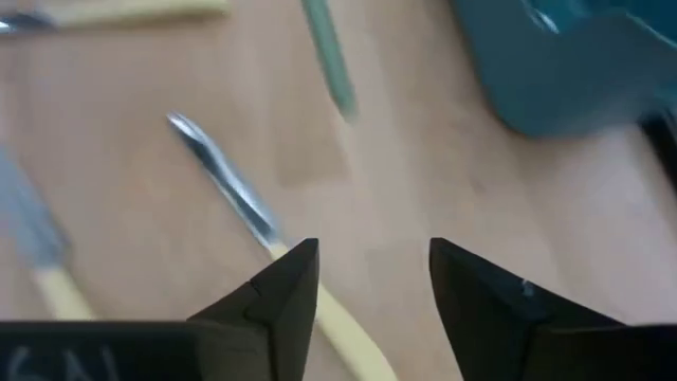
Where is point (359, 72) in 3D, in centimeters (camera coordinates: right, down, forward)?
(1.5, -9.1, 25.9)

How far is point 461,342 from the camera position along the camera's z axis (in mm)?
84

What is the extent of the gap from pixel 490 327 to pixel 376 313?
0.466ft

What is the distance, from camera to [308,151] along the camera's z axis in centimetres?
22.8

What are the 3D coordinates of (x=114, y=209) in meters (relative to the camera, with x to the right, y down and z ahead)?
(-0.125, 0.009, 0.189)

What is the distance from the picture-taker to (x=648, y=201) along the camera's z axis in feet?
0.944

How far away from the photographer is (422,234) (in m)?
0.229

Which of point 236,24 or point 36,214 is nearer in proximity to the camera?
point 36,214

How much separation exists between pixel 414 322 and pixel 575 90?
0.578 ft

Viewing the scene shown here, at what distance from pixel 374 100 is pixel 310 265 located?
0.631 feet

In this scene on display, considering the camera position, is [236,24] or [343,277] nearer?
[343,277]

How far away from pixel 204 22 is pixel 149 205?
5.37 inches

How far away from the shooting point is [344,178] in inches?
8.99

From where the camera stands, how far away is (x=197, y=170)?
207mm

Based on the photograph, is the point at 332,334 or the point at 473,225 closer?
the point at 332,334

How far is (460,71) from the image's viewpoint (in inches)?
11.19

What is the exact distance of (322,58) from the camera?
25.5 cm
